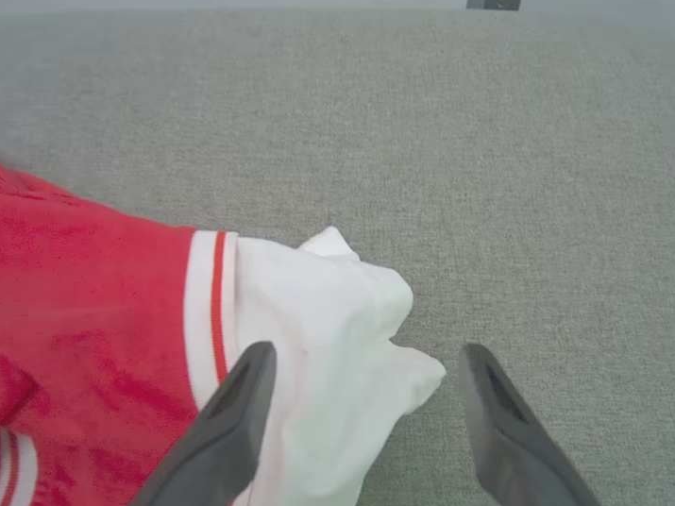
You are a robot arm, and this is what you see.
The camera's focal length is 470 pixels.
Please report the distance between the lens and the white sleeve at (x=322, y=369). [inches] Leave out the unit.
6.2
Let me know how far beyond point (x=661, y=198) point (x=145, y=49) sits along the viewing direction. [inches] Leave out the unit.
2.7
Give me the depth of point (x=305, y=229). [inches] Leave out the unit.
8.9
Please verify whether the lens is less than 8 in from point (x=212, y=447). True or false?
True
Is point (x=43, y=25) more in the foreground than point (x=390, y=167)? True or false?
False
